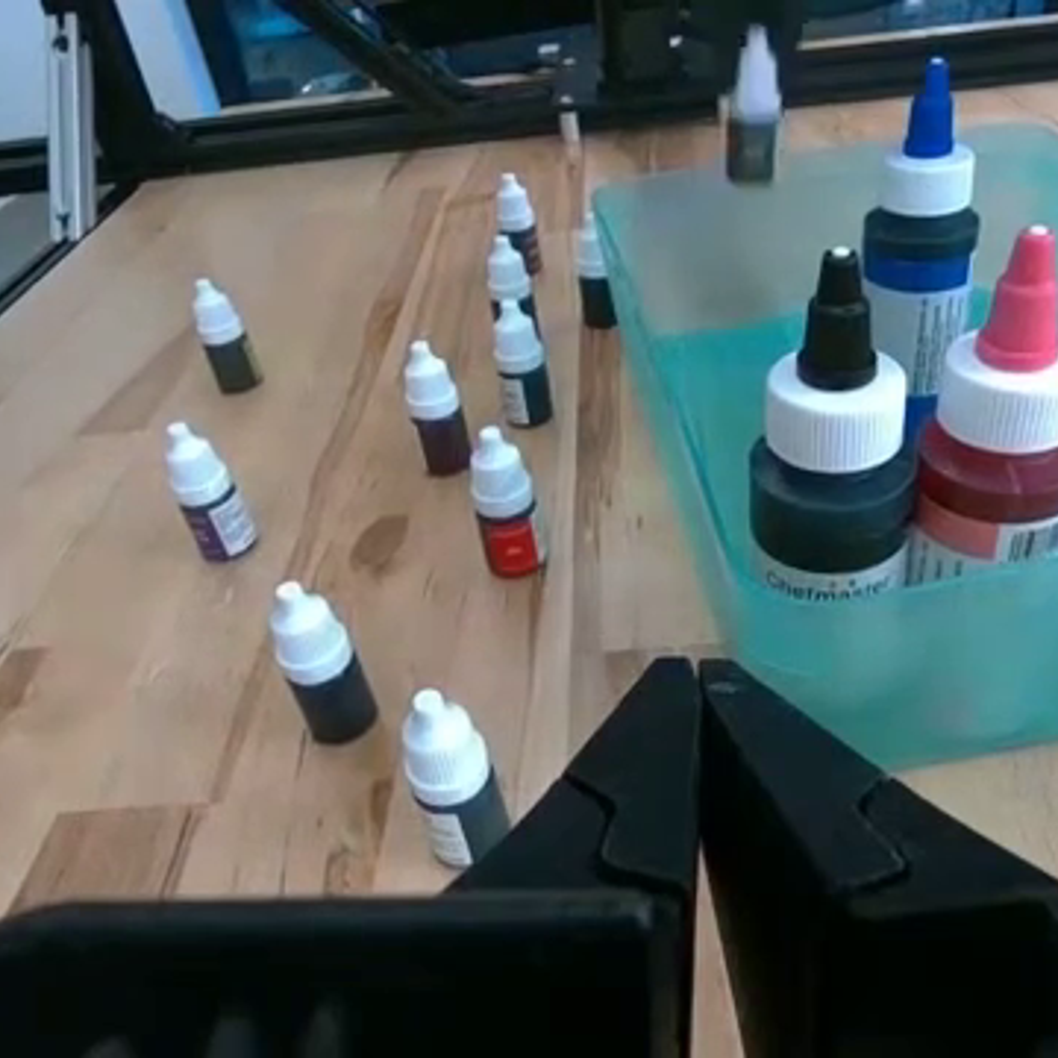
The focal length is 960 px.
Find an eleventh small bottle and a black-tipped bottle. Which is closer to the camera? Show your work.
Eleventh small bottle: at (216, 509), depth ≈ 30.9 cm
Black-tipped bottle: at (827, 459), depth ≈ 18.9 cm
Comparison: 18.9 < 30.9
Answer: black-tipped bottle
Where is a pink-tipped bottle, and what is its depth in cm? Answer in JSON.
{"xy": [1003, 456], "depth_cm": 18.3}
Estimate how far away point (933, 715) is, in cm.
21.1
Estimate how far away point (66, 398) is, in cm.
42.4
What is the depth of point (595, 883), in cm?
5.9
